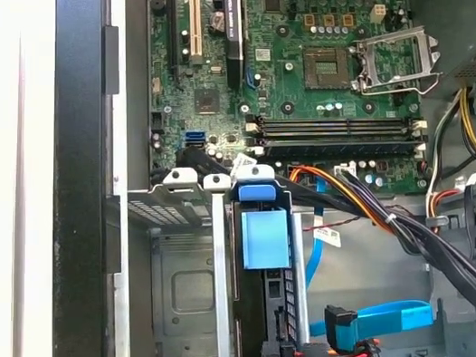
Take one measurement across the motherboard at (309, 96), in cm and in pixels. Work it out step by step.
Real size ≈ 24.3 cm
Opposite edges: (151, 96), (419, 96)
Size in the image = 419 − 151 = 268 px
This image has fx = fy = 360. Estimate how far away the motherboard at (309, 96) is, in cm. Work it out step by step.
Depth = focal length × real size ÷ size in the image = 360 × 24.3 ÷ 268 = 32.6 cm
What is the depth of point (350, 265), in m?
0.328
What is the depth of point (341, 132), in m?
0.313
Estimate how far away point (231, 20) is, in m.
0.251
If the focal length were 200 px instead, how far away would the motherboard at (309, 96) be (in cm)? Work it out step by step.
Depth = focal length × real size ÷ size in the image = 200 × 24.3 ÷ 268 = 18.1 cm
